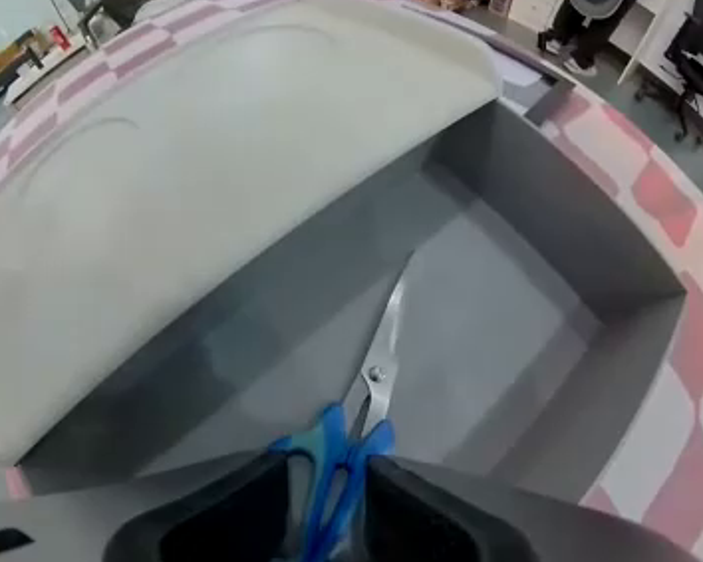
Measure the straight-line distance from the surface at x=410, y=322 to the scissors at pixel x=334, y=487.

My estimate is 8.2 centimetres.

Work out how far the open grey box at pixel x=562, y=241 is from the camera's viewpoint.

Maybe 14.1 centimetres.

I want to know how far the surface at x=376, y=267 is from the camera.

That's 15.3 centimetres.

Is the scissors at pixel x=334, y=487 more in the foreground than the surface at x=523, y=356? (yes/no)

yes

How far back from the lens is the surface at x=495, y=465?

Somewhere near 11.5 centimetres.

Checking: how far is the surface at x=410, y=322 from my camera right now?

Looks like 14.2 centimetres.

